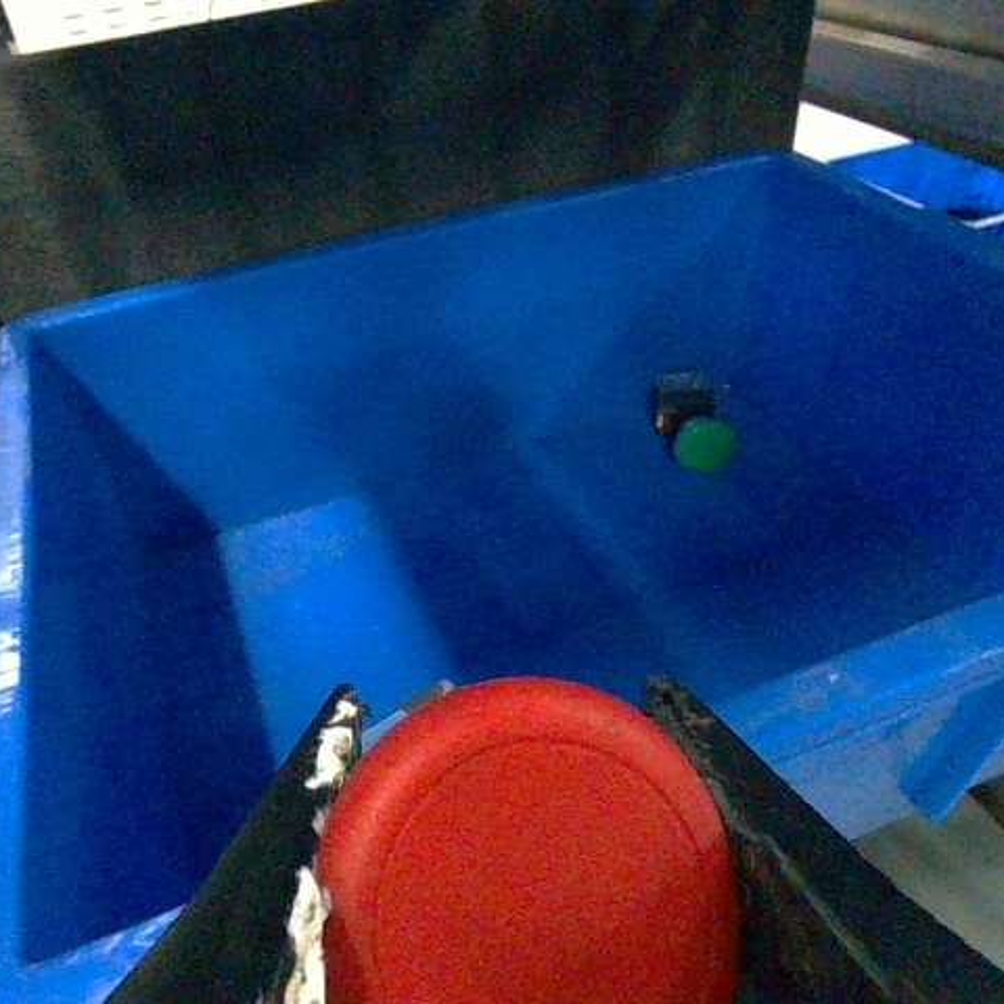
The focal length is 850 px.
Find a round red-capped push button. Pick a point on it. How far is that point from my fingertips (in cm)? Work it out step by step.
Where the fingertips would meet: at (503, 719), depth ~ 10.0 cm
Round red-capped push button: at (526, 848), depth ~ 7.1 cm
Forward = object depth - fingertip depth = 7.1 - 10.0 = -2.9 cm
Right of the fingertips ~ -0.1 cm
Down from the fingertips ~ 0.4 cm
Total distance = sqrt(forward**2 + right**2 + down**2) = sqrt((-2.9)**2 + (-0.1)**2 + 0.4**2) = 2.9 cm
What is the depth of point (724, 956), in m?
0.072
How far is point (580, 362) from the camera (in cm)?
53.7
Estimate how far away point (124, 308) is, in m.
0.412
